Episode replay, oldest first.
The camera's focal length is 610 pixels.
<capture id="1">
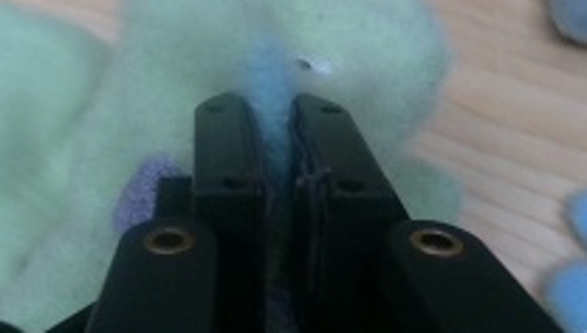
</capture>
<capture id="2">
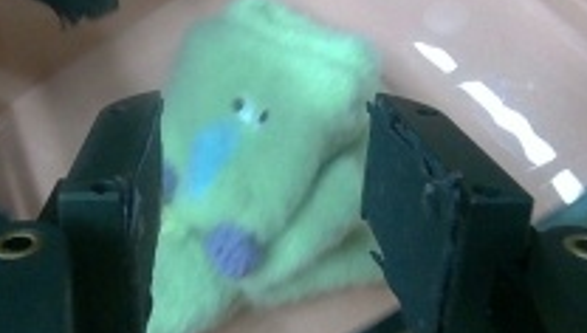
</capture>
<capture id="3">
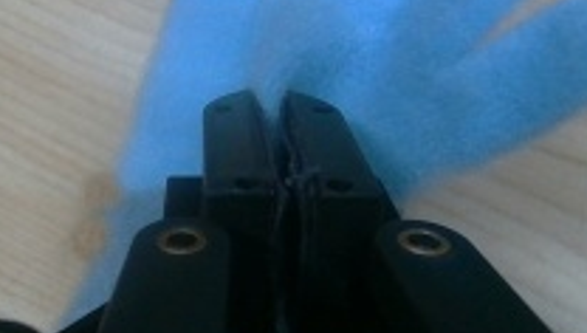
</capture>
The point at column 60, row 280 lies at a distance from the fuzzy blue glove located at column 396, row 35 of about 12.1 centimeters.
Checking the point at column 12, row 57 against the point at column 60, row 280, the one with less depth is the point at column 60, row 280.
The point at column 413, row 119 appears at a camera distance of 18.2 centimeters.
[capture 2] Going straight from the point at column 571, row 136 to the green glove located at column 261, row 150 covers 10.5 centimeters.
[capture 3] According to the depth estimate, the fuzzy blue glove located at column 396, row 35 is 18.9 centimeters from the camera.
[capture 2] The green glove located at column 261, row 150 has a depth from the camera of 18.0 centimeters.
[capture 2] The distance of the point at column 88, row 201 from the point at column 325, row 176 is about 11.5 centimeters.
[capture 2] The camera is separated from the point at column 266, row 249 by 17.8 centimeters.
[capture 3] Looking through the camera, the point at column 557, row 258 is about 16.9 centimeters away.
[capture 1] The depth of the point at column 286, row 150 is 10.2 centimeters.
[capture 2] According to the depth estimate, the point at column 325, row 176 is 18.0 centimeters from the camera.
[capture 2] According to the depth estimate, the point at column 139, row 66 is 26.1 centimeters from the camera.
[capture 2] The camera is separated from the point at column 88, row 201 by 7.0 centimeters.
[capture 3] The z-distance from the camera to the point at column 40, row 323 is 15.9 centimeters.
